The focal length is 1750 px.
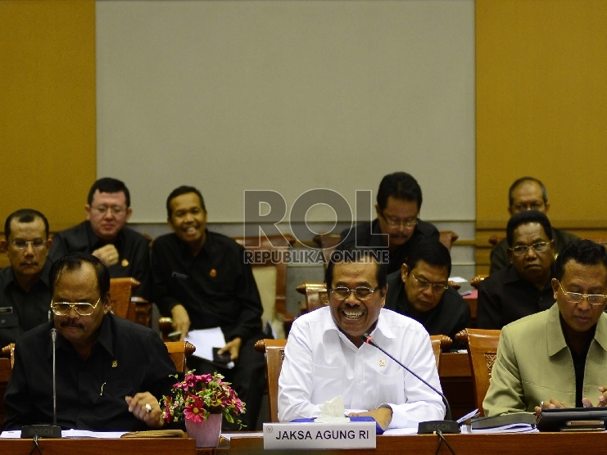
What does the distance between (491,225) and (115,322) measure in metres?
5.47

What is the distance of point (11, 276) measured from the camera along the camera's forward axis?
26.8ft

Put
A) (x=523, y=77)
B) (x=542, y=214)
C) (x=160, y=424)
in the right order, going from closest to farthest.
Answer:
(x=160, y=424)
(x=542, y=214)
(x=523, y=77)

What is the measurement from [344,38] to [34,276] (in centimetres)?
346

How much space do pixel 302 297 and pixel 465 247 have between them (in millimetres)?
1076

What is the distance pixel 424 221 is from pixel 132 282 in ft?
9.96

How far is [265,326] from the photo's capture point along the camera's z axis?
9.55 m

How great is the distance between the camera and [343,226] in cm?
1092

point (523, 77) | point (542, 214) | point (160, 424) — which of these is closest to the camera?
point (160, 424)

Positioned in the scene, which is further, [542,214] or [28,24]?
[28,24]

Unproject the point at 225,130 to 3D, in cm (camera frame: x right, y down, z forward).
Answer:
(-49, -61, 1098)

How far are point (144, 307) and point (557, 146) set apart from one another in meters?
3.29

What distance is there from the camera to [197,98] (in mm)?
10982

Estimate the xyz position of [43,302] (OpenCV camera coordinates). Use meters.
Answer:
(-1.22, 0.35, 8.19)

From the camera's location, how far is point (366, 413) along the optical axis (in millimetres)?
5249

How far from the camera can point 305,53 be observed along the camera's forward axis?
1098cm

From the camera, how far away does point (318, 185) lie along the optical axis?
10984 millimetres

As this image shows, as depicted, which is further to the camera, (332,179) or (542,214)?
(332,179)

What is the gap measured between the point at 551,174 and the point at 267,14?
2044mm

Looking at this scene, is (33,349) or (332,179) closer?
(33,349)

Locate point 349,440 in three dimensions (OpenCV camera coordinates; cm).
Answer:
(11, 53, 430)

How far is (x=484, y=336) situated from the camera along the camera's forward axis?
19.5 ft

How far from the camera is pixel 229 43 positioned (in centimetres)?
1097
